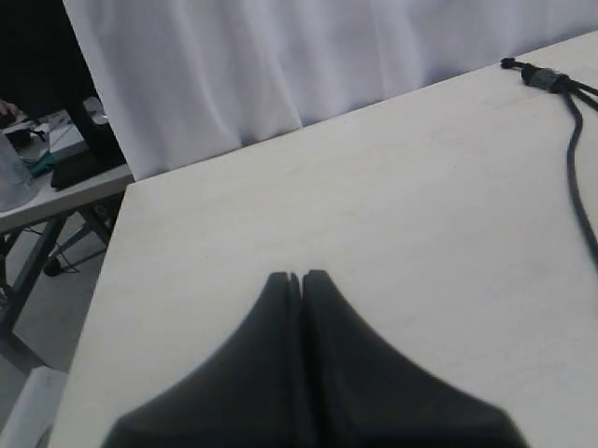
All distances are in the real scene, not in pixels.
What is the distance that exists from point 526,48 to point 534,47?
1.3 centimetres

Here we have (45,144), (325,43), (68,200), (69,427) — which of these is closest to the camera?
(69,427)

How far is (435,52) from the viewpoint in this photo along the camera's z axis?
0.66m

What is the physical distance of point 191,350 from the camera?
38.8cm

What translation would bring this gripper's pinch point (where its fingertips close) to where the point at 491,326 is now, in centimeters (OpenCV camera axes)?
(13.5, 5.5, 20.7)

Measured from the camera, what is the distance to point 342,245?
44.3 centimetres

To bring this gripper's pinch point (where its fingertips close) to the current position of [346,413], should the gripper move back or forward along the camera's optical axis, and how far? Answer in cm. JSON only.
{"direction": "back", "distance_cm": 6.4}

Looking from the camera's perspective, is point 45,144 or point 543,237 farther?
point 45,144

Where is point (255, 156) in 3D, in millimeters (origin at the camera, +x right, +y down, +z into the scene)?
(-59, -67, 650)

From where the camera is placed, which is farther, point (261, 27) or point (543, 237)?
point (261, 27)

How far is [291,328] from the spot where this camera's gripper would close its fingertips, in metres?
0.03

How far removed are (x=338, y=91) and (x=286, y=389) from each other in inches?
24.77

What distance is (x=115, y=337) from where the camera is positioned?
1.406ft

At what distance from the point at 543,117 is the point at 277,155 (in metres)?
0.33

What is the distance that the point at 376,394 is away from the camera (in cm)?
6.2

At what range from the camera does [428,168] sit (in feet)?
1.66

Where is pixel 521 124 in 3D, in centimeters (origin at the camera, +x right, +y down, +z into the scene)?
(25.3, -8.9, 52.3)

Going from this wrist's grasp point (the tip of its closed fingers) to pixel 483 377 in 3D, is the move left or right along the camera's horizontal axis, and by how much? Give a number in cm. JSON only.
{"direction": "right", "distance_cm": 11.8}

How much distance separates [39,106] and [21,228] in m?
0.22

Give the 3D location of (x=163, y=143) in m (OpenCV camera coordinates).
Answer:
(-0.190, -0.086, 0.659)

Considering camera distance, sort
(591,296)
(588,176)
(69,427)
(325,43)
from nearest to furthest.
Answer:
(591,296) → (69,427) → (588,176) → (325,43)

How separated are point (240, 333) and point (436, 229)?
365 mm

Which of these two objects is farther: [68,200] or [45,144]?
[45,144]

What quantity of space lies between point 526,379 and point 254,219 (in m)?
0.31

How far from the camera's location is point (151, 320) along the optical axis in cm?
43.2

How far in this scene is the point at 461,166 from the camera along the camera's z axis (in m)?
0.49

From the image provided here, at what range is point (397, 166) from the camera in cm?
52.6
